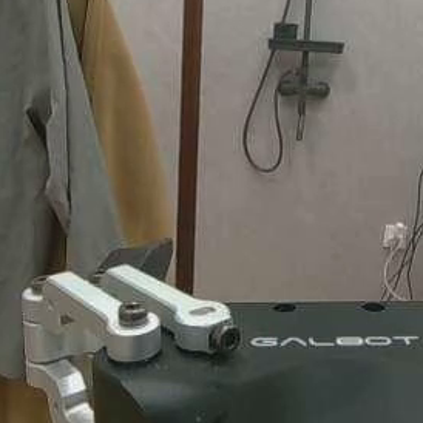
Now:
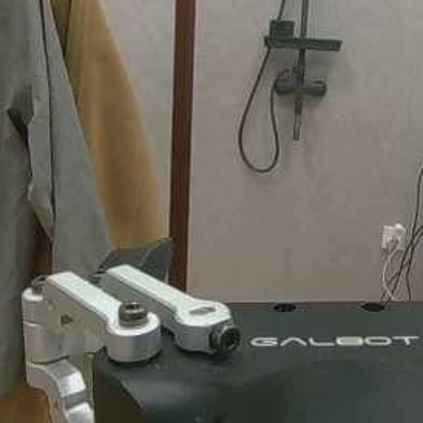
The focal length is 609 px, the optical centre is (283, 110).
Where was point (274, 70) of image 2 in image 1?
[277, 71]
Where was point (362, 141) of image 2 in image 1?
[364, 141]
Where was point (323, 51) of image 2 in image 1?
[326, 53]
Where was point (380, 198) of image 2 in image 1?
[382, 197]
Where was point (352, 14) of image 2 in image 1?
[355, 17]
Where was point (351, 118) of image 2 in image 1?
[353, 118]
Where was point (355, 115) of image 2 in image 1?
[358, 115]
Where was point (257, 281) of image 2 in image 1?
[261, 279]
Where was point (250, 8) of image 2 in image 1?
[255, 11]
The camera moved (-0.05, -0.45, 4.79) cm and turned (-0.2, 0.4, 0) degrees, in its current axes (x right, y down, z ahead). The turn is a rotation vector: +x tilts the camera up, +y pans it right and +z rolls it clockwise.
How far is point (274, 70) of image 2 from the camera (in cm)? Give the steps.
Match in image 1: (277, 71)
Lens distortion: small
With the camera's turn undone = (277, 71) rotated by (0.2, -0.4, 0) degrees = (273, 69)
Disparity in x = 273 - 274 = -1 px, too small to triangulate
Estimated depth ≈ 225.1 cm
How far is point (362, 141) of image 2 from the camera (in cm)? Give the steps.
Match in image 1: (364, 141)
Lens distortion: small
With the camera's turn undone = (364, 141) rotated by (0.2, -0.4, 0) degrees = (360, 139)
Disparity in x = 360 - 362 = -2 px, too small to triangulate
Estimated depth ≈ 226.4 cm
